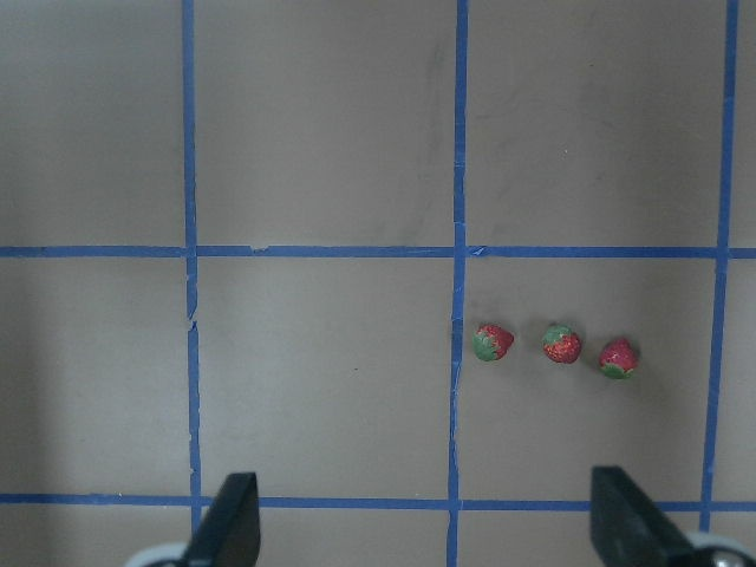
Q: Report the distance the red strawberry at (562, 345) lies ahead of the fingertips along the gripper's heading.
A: about 12.2 in
